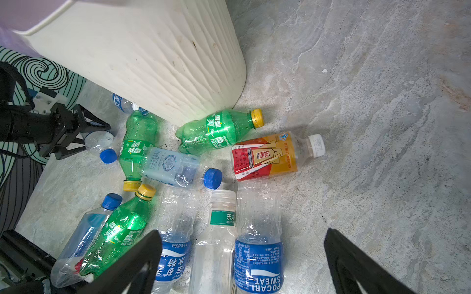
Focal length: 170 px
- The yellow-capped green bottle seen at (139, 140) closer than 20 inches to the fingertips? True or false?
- true
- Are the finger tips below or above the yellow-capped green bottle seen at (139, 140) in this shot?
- The finger tips appear below the yellow-capped green bottle seen at (139, 140) in the shot.
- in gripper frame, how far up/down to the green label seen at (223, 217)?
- Go 11.6 centimeters down.
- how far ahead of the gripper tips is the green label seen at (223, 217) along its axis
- Estimated 11.4 centimeters.
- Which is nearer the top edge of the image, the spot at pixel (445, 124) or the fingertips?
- The spot at pixel (445, 124) is closer to the top edge than the fingertips.
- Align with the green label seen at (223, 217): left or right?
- Looks like left.
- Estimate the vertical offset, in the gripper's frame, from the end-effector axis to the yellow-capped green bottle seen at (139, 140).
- Move the gripper 6.0 centimeters down.
